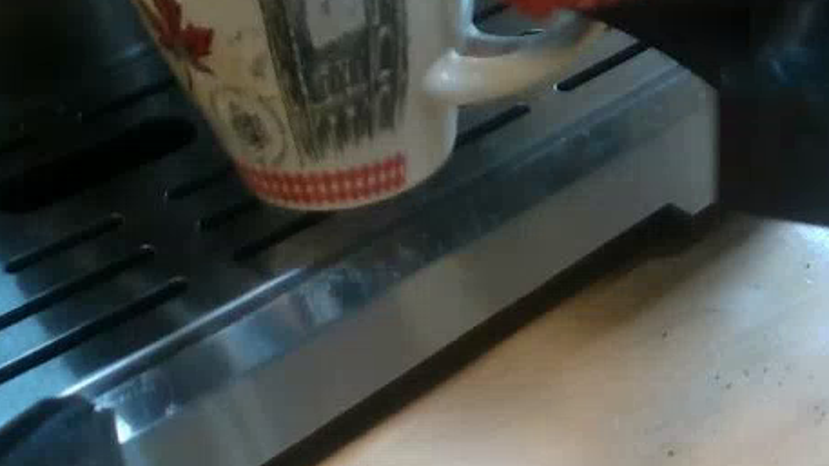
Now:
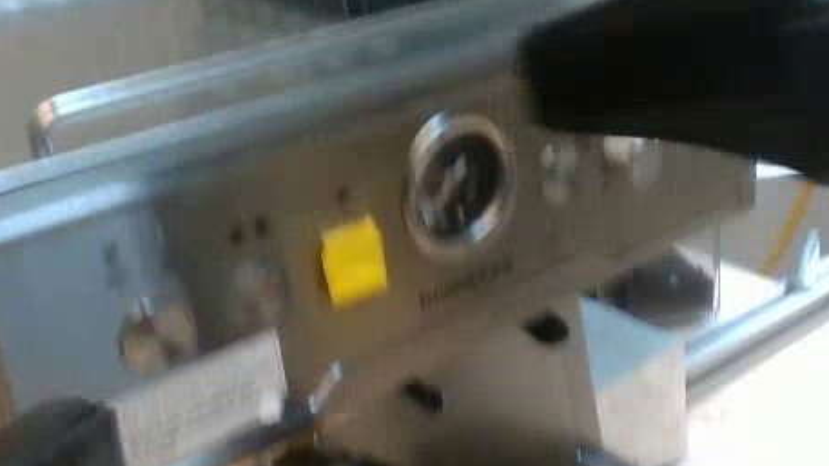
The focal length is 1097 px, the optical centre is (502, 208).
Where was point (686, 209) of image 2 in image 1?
out of view
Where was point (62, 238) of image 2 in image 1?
out of view
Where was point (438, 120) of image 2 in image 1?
out of view
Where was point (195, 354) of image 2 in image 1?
out of view
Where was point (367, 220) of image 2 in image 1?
out of view
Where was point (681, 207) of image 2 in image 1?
out of view
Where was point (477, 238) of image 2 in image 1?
out of view
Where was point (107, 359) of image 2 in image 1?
out of view
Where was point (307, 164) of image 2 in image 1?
out of view
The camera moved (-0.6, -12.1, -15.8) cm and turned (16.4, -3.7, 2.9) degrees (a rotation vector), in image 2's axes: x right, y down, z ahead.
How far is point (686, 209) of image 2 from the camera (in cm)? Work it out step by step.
In image 1: out of view, so can't triangulate
Estimated depth ≈ 42.5 cm
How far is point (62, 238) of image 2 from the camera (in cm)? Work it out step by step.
In image 1: out of view, so can't triangulate
Estimated depth ≈ 26.7 cm
